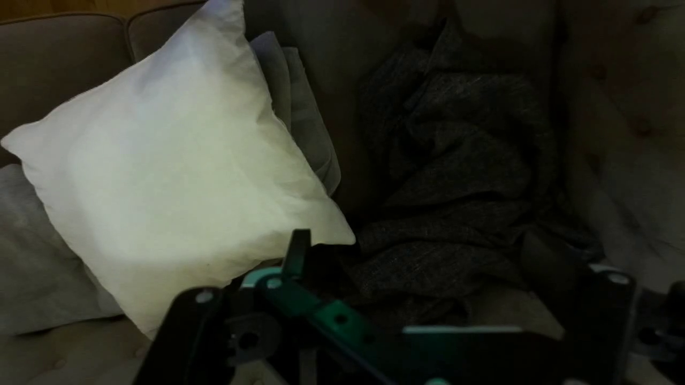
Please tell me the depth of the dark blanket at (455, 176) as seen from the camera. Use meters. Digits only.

0.692

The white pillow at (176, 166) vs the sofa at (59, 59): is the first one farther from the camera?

No

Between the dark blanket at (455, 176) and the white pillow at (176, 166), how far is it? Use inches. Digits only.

17.8

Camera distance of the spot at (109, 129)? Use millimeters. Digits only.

558

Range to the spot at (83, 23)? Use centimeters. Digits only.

73.7

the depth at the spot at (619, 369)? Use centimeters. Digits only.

7.4

